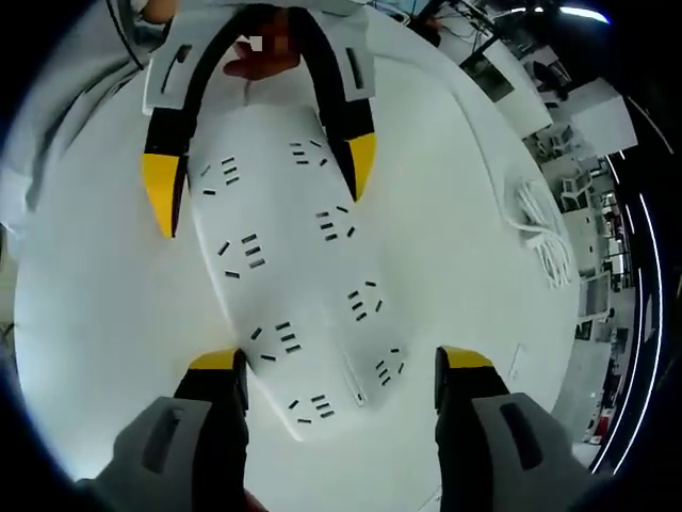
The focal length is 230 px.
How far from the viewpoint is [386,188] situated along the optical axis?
17.2cm

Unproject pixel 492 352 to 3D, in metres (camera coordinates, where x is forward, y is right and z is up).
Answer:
(0.201, 0.177, -0.113)

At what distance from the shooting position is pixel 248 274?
10.2 cm

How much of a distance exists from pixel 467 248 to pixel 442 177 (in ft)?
0.244

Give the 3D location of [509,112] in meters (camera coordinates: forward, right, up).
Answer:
(1.128, 1.339, 1.133)

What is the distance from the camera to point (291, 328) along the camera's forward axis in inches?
4.08

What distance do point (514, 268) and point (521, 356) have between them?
0.142 m

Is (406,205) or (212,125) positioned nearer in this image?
(212,125)

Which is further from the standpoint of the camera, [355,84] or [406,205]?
[406,205]

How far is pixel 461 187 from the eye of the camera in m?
0.210

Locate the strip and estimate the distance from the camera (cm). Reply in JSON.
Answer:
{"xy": [293, 272], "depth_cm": 10.6}

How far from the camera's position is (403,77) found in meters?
0.212

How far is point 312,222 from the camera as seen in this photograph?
0.114m

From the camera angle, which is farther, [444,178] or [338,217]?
[444,178]

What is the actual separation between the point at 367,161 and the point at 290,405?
15.2 cm

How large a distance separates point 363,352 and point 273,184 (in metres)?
0.101

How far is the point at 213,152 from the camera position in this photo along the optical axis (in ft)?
0.332

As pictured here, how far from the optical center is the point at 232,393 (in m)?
0.067
